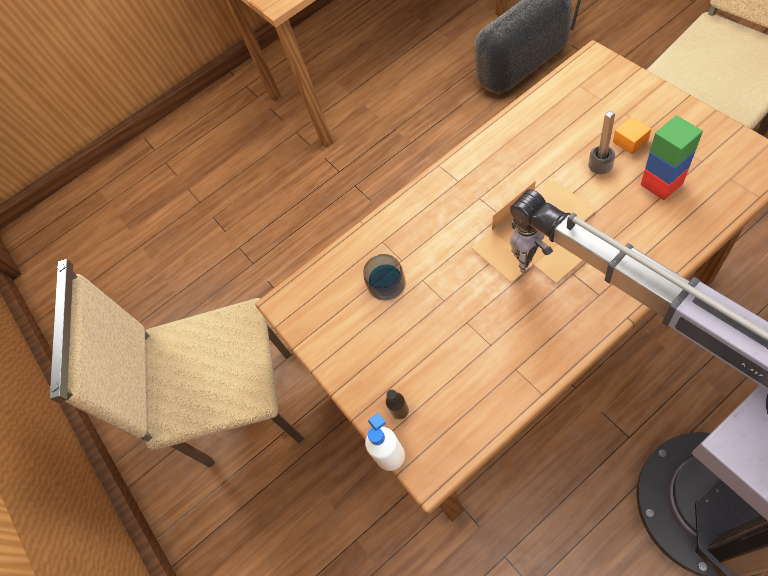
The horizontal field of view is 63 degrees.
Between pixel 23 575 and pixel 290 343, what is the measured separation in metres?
0.874

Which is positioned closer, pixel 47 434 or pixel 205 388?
pixel 205 388

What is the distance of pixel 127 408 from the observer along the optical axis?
6.674 feet

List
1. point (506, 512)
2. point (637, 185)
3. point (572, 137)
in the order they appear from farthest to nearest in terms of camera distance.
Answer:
point (506, 512) → point (572, 137) → point (637, 185)

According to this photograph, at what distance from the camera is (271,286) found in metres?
2.921

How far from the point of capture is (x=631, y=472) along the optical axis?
2.262 meters

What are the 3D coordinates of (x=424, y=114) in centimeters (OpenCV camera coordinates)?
(21.0, -90.0, 325.8)

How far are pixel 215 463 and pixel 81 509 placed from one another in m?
0.521

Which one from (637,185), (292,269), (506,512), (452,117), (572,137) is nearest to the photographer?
(637,185)

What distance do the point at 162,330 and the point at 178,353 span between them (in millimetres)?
129

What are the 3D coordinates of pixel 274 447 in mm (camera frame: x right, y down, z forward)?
(-444, 646, 2547)

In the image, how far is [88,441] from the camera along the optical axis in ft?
8.562

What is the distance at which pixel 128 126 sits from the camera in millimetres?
3498

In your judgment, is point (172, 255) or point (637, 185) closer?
point (637, 185)

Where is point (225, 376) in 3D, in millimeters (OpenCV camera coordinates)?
(-563, 314, 2232)

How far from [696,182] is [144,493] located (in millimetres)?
2338

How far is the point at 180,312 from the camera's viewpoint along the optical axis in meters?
2.943

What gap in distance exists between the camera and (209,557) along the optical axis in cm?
238.6

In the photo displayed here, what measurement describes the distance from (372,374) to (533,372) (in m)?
0.455

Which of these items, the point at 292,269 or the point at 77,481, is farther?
the point at 292,269

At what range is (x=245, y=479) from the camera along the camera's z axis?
8.220 ft

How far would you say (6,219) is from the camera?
339.1 centimetres

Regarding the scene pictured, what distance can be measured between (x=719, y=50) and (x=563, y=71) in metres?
0.790
